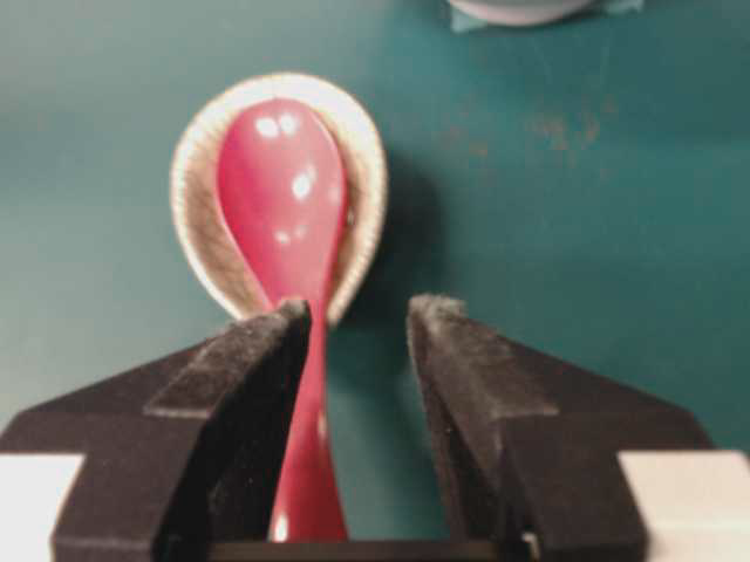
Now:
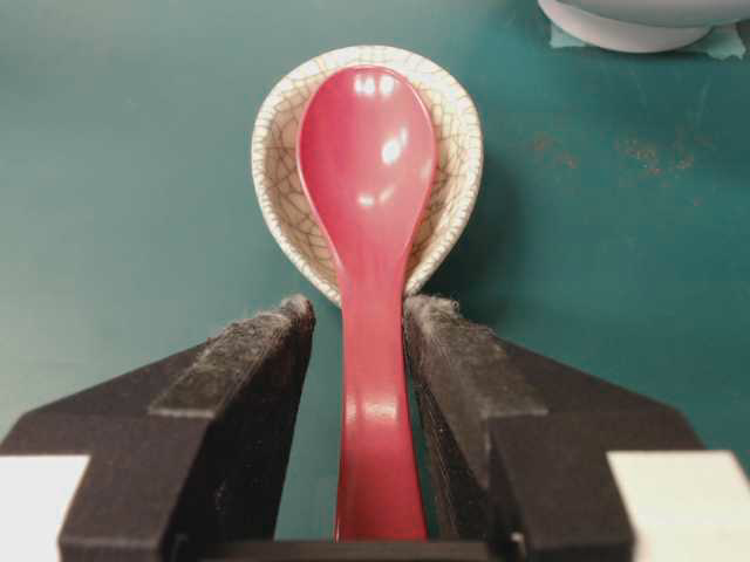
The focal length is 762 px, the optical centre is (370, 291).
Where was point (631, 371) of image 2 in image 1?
[552, 350]
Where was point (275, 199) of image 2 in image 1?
[201, 246]
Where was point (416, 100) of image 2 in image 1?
[319, 128]
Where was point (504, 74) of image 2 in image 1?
[412, 69]
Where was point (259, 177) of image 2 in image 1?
[183, 229]
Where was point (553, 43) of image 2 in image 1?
[456, 28]
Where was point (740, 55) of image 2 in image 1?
[637, 7]
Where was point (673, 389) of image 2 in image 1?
[592, 360]
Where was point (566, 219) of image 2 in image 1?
[482, 209]
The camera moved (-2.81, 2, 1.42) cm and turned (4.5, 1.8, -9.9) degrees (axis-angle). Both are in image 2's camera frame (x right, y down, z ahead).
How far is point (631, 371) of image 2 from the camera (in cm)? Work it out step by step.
Same point in image 1: (552, 350)
Lens distortion: small
Without the rotation = (552, 350) rotated by (-4.5, -1.8, 9.9) degrees = (511, 438)
Parallax in x = 511 - 631 = -120 px
Pixels from centre = 511 - 370 = 141 px
Depth = (focal length · move right - pixels from centre · move ahead) / parallax = (762 · (-2.81) - 141 · 1.42) / (-120) = (-2141.22 - 200.22) / (-120) = -2341.44 / (-120) = 19.5 cm
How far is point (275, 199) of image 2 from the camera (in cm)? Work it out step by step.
Same point in image 1: (201, 246)
Lens distortion: small
Without the rotation = (201, 246) rotated by (-4.5, -1.8, 9.9) degrees = (182, 275)
Parallax in x = 182 - 275 = -93 px
Pixels from centre = 182 - 370 = -188 px
Depth = (focal length · move right - pixels from centre · move ahead) / parallax = (762 · (-2.81) - (-188) · 1.42) / (-93) = (-2141.22 - (-266.96)) / (-93) = -1874.26 / (-93) = 20.2 cm
